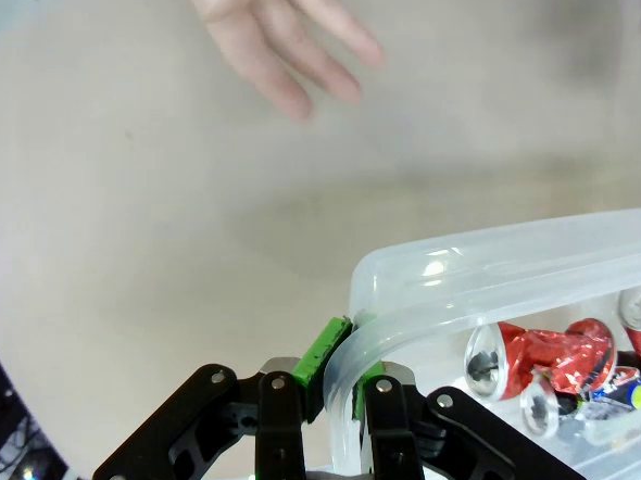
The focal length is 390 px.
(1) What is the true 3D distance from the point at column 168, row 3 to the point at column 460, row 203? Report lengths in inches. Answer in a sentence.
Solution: The actual distance between the point at column 168, row 3 and the point at column 460, row 203 is close to 12.6 inches.
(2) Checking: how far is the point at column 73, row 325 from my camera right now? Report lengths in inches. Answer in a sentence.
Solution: In camera coordinates, the point at column 73, row 325 has a depth of 14.7 inches.
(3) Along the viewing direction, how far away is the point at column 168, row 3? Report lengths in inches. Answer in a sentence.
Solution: The point at column 168, row 3 is at a depth of 11.2 inches.
